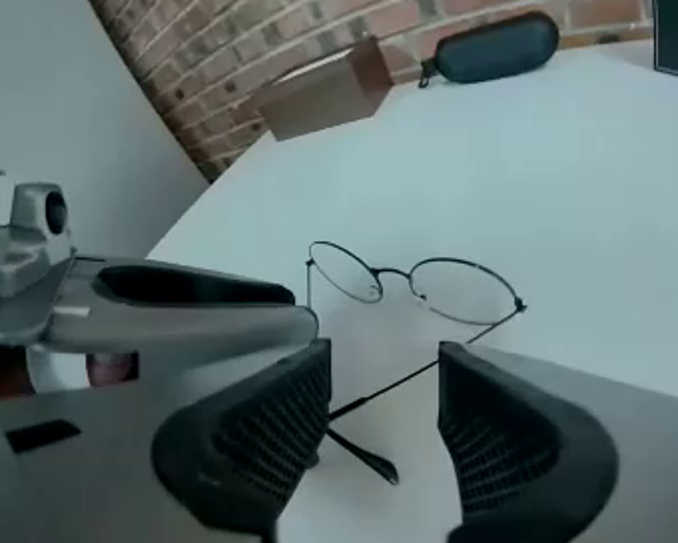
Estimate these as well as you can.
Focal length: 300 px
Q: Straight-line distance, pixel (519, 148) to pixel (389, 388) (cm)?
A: 21.7 cm
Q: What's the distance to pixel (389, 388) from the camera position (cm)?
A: 16.9 cm
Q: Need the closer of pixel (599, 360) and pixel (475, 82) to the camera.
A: pixel (599, 360)
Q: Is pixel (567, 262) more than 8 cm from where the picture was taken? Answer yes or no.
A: yes
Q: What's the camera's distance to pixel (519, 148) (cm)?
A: 21.7 cm
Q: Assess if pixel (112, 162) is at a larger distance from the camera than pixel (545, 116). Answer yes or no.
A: yes
